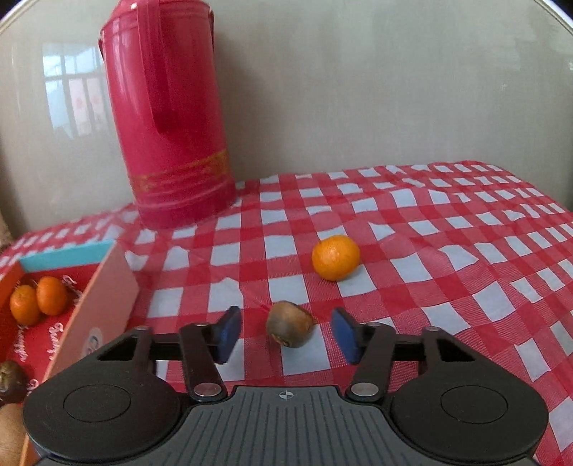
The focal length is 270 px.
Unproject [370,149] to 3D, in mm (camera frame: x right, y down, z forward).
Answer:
(151, -179, 445)

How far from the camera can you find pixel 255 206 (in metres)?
0.343

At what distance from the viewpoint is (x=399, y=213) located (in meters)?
0.297

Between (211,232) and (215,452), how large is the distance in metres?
0.278

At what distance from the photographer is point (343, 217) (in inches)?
11.73

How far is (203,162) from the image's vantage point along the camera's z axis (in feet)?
0.982

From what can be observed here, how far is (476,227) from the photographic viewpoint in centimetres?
26.5

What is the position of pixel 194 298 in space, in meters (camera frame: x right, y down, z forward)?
(-0.079, 0.043, 0.218)

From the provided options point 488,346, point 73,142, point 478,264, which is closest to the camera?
point 488,346

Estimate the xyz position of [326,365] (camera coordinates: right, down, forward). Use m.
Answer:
(0.025, 0.075, 0.157)

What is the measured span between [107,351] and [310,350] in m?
0.128

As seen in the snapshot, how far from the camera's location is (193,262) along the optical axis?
25.8cm

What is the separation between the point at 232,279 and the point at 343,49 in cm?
39.6

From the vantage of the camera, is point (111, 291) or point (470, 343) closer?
point (470, 343)

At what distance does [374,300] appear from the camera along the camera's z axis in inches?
7.81

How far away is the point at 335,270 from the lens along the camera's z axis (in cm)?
20.6

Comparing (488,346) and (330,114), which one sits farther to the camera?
(330,114)

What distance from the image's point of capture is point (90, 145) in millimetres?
367

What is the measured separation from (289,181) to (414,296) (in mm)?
270

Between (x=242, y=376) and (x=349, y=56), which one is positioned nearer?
(x=242, y=376)

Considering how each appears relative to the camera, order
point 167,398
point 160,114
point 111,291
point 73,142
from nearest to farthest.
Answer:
point 167,398, point 111,291, point 160,114, point 73,142

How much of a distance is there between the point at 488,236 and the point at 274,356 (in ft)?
0.896

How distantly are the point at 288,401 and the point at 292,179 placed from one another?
1.250 feet
